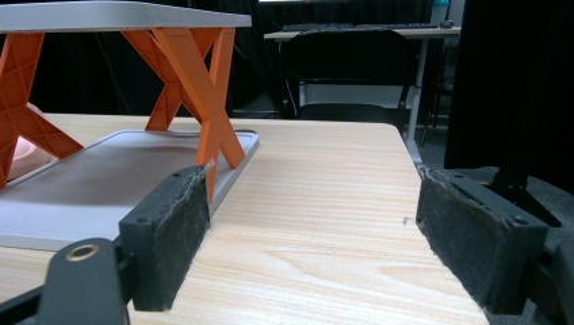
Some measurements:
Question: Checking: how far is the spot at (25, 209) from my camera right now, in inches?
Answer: Roughly 10.9 in.

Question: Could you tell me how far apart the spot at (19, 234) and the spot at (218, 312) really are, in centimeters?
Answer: 18.7 cm or so.

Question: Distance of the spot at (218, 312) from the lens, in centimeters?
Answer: Depth: 18.1 cm.

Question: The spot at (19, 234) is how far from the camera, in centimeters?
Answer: 23.8 cm from the camera.

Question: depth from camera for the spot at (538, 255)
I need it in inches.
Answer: About 2.4 in.

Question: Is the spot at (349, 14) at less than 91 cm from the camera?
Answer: no

